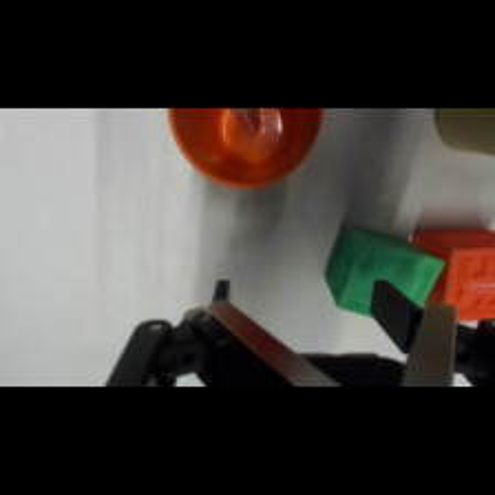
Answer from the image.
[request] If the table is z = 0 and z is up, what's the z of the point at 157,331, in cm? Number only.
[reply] 14.4
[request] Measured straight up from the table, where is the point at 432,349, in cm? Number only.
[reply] 15.3
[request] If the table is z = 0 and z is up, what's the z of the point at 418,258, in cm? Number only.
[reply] 4.9
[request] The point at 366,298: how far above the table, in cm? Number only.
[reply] 4.9
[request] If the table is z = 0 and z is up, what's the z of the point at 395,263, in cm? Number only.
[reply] 4.9
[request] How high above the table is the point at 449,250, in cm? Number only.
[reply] 4.4
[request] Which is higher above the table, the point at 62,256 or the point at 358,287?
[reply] point at 358,287
